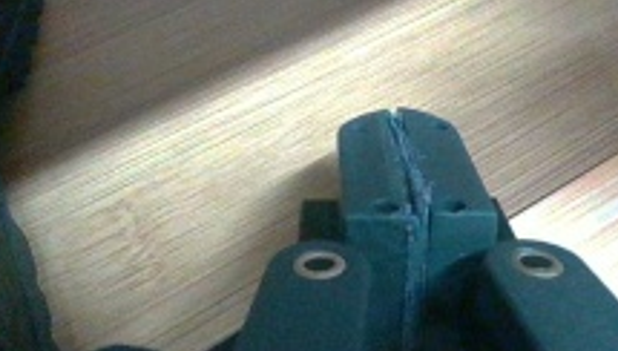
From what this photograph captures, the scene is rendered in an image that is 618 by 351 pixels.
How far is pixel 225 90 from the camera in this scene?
0.436ft

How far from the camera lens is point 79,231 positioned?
12.0 cm

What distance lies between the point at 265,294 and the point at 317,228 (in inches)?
0.76

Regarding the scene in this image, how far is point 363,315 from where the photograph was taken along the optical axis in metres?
0.064

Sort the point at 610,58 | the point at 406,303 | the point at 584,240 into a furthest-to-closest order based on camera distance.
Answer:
the point at 610,58
the point at 584,240
the point at 406,303

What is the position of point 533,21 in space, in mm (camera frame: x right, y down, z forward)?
(49, -34, 133)

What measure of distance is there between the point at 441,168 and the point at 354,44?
60mm

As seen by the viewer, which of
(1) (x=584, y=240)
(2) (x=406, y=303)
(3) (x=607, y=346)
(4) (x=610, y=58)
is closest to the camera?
(3) (x=607, y=346)

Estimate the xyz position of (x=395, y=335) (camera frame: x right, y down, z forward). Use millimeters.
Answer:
(11, 20, 79)

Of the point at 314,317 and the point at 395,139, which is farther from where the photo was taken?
the point at 395,139

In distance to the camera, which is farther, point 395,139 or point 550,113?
point 550,113

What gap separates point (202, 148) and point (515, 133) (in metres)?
0.062

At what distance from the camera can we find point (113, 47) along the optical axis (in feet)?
0.466

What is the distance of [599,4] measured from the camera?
0.134 m

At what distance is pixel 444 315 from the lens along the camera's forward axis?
0.258 ft

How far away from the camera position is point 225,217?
118mm

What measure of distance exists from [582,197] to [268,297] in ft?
0.227

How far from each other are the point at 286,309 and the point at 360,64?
7.8cm

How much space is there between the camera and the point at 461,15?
0.137 m

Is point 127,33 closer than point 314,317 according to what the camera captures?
No

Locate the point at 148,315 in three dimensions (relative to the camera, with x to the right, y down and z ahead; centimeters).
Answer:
(-2.8, 2.4, 11.0)

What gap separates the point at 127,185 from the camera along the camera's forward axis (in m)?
0.124
